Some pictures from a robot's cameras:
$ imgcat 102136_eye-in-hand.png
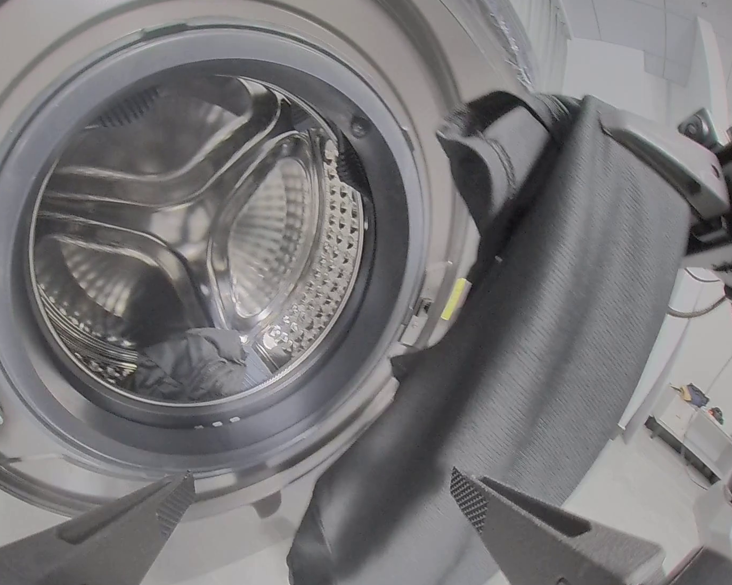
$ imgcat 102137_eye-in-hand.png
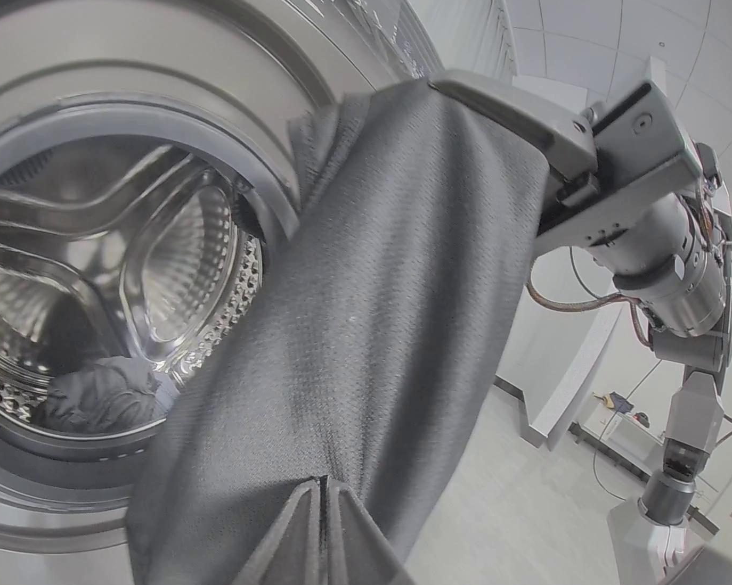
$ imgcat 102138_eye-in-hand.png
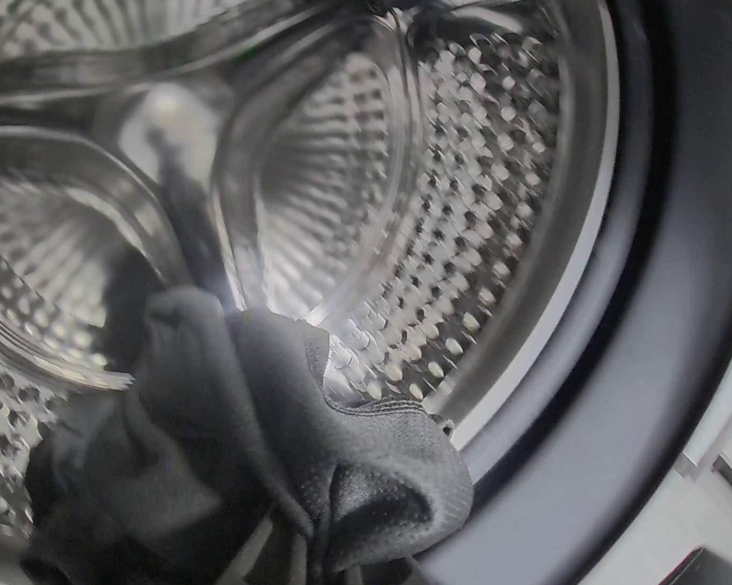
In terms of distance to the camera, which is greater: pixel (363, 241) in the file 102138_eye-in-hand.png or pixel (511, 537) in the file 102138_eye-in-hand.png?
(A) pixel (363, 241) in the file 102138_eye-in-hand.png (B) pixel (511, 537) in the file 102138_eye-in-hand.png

A

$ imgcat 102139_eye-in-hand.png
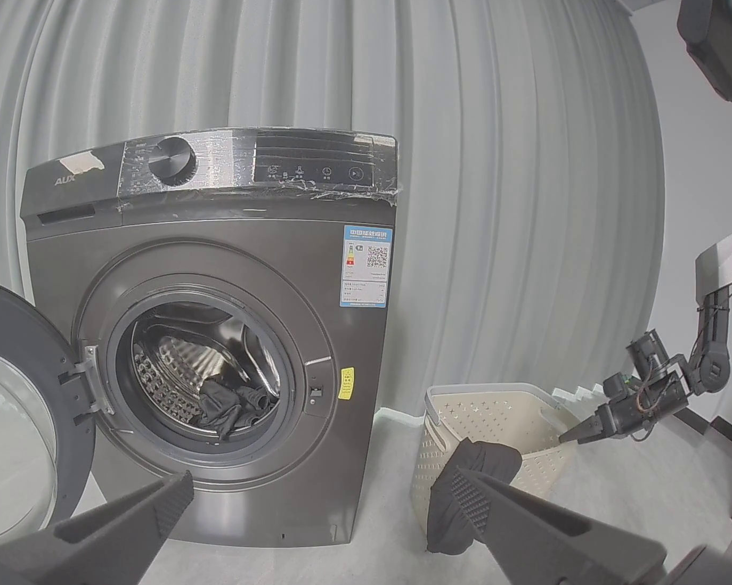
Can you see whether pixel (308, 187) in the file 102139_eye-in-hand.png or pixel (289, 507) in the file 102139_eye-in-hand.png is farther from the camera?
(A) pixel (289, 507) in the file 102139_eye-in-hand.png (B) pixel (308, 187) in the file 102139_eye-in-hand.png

A

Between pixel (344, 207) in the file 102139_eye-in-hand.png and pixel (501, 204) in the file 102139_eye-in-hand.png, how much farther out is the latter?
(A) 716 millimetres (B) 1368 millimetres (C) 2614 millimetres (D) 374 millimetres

A

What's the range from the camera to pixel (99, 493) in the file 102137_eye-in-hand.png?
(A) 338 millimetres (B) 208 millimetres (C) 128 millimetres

C

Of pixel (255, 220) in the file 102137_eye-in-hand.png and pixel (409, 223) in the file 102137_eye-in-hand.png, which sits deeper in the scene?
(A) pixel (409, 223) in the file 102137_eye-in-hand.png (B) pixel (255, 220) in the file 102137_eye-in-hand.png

B

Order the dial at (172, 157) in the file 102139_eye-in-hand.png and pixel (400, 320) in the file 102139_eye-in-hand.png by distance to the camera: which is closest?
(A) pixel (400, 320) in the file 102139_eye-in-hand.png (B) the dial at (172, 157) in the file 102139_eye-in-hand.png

B

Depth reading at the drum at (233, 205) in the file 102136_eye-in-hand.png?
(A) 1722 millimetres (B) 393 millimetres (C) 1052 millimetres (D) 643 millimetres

B

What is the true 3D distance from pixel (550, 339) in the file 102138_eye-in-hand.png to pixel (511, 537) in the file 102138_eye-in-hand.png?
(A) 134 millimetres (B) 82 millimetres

B

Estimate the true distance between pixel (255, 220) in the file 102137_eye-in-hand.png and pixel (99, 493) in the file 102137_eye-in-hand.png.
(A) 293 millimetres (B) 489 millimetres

A

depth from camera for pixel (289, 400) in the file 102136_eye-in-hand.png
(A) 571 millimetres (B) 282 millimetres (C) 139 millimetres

B

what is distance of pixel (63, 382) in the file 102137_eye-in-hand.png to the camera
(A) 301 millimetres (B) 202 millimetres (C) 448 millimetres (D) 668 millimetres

B

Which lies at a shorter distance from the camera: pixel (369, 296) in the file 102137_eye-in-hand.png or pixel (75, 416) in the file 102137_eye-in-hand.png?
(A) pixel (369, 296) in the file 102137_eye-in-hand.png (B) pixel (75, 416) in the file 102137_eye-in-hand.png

A

